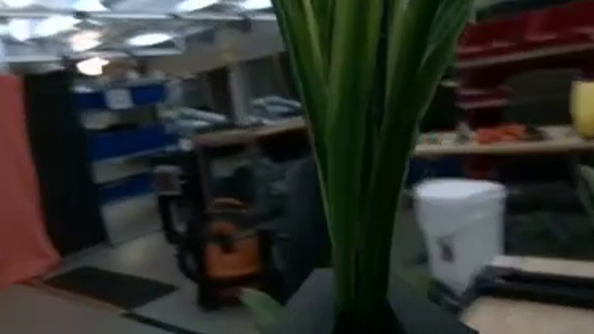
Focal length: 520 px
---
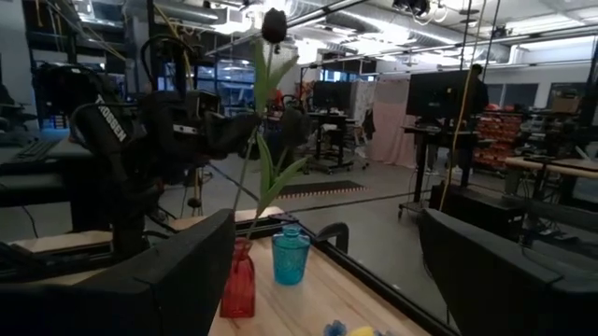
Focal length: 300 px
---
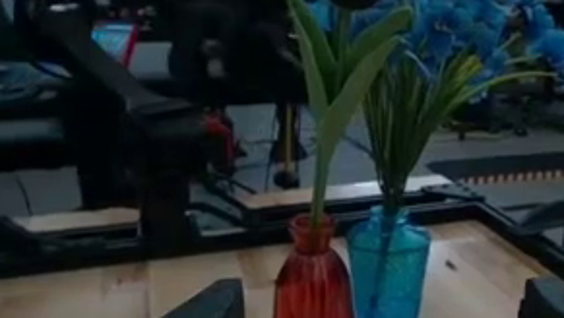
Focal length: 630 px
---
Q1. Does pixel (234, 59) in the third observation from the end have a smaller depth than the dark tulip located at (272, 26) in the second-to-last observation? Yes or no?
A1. no

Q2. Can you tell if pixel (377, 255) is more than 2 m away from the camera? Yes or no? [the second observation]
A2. yes

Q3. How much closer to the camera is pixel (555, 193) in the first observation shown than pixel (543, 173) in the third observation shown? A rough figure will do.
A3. 0.5 m

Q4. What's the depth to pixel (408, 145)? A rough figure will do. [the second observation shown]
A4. 5.3 m

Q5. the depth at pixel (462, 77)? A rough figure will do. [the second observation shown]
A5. 2.4 m

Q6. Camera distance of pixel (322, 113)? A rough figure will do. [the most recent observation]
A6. 0.4 m

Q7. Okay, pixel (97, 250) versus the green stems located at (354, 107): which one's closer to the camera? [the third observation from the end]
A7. the green stems located at (354, 107)

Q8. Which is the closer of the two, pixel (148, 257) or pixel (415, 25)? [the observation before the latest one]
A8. pixel (148, 257)

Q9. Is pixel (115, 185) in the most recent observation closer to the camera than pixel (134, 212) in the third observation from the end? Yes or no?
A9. yes

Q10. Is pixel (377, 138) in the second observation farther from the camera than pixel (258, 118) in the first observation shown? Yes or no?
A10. yes

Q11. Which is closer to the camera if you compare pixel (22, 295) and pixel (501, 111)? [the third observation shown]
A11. pixel (22, 295)

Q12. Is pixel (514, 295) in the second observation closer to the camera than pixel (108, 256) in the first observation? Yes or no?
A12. yes

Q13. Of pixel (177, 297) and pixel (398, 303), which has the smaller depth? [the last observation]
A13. pixel (398, 303)

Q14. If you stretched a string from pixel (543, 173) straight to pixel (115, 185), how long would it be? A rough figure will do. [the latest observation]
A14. 3.0 m

